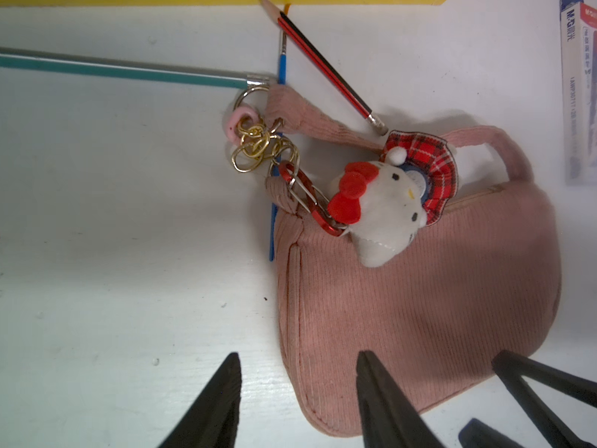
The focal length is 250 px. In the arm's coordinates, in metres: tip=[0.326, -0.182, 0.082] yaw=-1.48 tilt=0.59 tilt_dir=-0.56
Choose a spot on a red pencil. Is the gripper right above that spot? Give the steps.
Red pencil: at (278, 16)
Going straight down, the gripper lands at: (260, 302)
Offset right in the image ≈ 0.013 m
Offset up in the image ≈ 0.172 m
Image right, in the arm's axes = (cos(yaw), sin(yaw)) = (cos(-1.48), sin(-1.48)) = (0.091, -0.996)
Image up, in the arm's axes = (-sin(yaw), cos(yaw)) = (0.996, 0.091)
Move = offset right × image right + offset up × image up = 0.013 × (0.091, -0.996) + 0.172 × (0.996, 0.091) = (0.172, 0.003) m
Goal = tip + move = (0.326, -0.182) + (0.172, 0.003) = (0.498, -0.179) m
Distance to move = √(0.172² + 0.003²) = 0.172 m
Lined up (within 0.02 m)? 0.172 ≥ 0.02, so no
